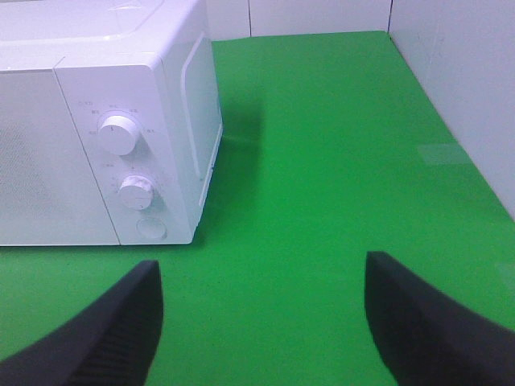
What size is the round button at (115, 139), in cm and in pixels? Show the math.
Actual size ≈ 3.9 cm
Endpoints: (109, 152), (127, 117)
Size in the image = √((127 - 109)² + (152 - 117)²) = 39 px
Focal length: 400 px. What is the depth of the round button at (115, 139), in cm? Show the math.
Distance from the camera = focal length × actual size / size in the image = 400 × 3.9 / 39 = 40.0 cm
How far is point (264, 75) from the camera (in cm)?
90.2
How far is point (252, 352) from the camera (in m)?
0.41
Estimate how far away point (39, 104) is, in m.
0.39
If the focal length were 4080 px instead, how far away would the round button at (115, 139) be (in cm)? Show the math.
Distance from the camera = focal length × actual size / size in the image = 4080 × 3.9 / 39 = 408.0 cm
